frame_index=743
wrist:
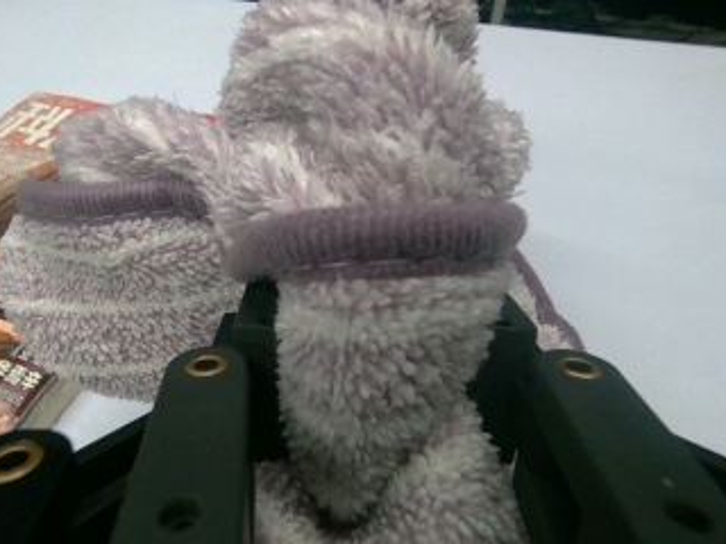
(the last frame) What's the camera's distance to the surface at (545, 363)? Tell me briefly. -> 7.8 cm, roughly.
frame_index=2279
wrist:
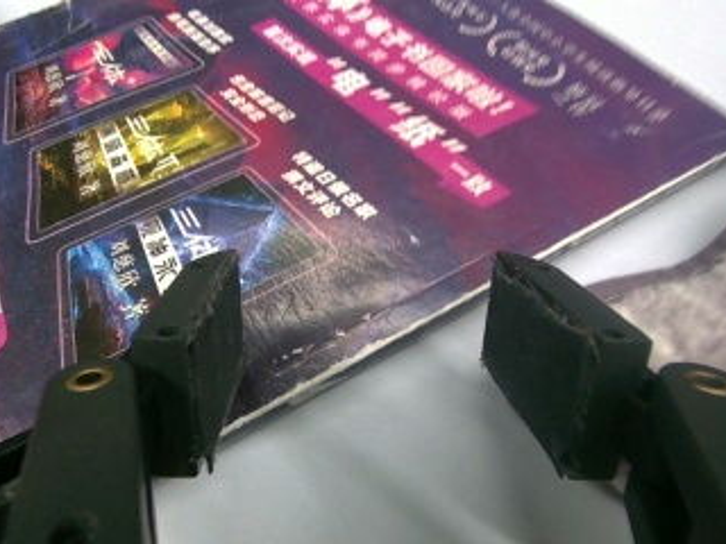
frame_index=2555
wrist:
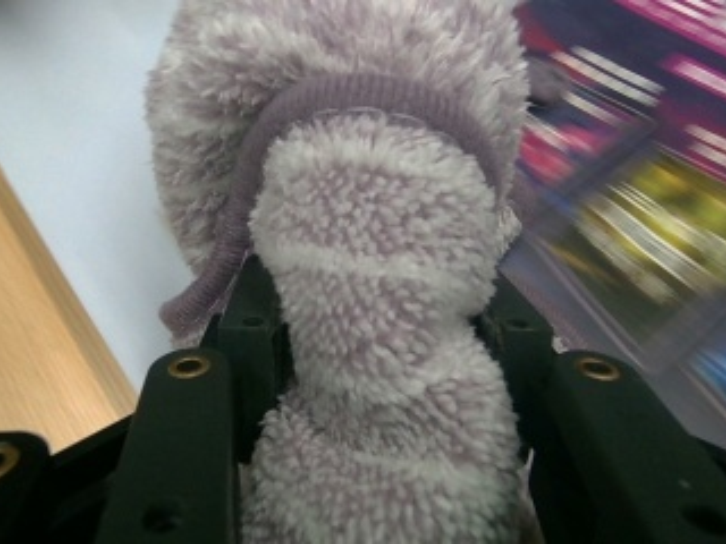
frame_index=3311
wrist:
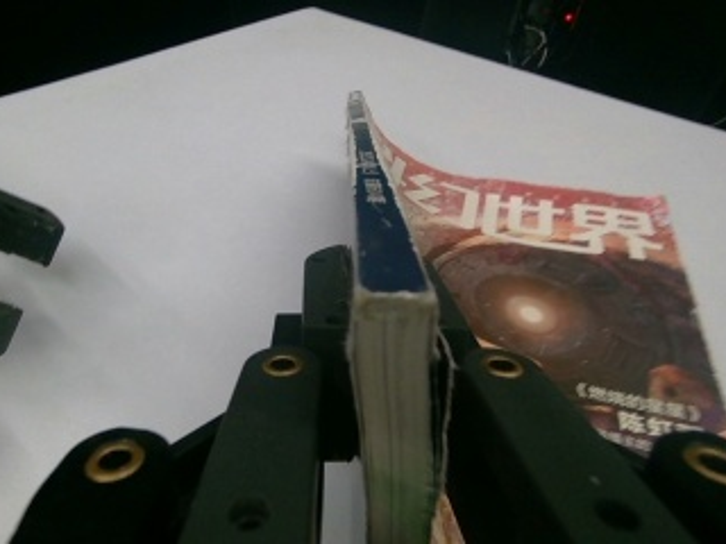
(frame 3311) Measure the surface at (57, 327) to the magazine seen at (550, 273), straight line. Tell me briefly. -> The distance is about 22.0 cm.
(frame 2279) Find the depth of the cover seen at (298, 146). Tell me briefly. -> I'd say 14.8 cm.
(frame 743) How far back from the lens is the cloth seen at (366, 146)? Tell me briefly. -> Close to 7.4 cm.
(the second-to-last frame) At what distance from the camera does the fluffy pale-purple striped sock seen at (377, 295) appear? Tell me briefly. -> Maybe 7.1 cm.
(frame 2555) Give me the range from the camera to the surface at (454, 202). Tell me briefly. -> Depth: 7.5 cm.
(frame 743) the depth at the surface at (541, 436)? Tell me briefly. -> Roughly 7.2 cm from the viewpoint.
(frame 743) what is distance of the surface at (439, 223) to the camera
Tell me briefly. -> The camera is 6.9 cm from the surface at (439, 223).
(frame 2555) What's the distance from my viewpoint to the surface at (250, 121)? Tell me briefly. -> The camera is 8.9 cm from the surface at (250, 121).
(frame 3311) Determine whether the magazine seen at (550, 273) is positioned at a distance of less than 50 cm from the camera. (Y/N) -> Y
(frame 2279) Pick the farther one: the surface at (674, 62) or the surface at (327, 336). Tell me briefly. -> The surface at (674, 62) is more distant.
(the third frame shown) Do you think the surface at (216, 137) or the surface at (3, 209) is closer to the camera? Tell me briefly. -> Pretty sure it's the surface at (216, 137).
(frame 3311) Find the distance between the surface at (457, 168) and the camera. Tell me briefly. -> 31.4 cm from the camera.
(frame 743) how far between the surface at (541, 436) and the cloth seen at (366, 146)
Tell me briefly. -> approx 4.9 cm
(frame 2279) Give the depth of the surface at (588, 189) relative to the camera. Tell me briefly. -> Roughly 14.0 cm.
